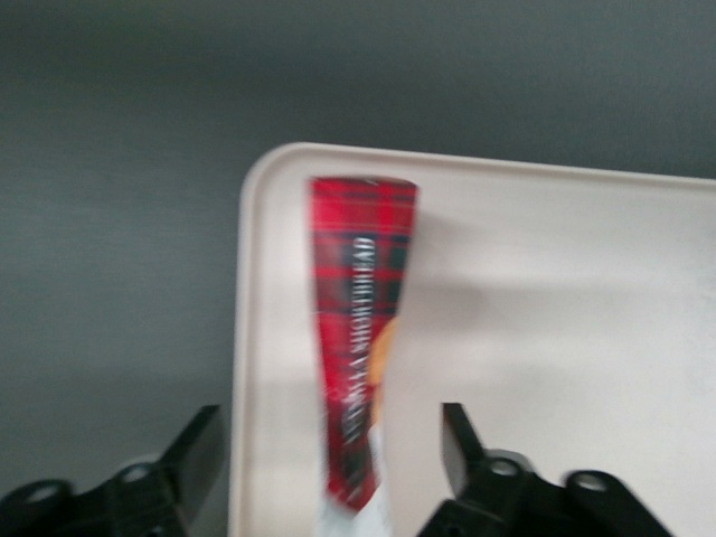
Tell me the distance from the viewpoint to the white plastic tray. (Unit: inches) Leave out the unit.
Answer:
11.3
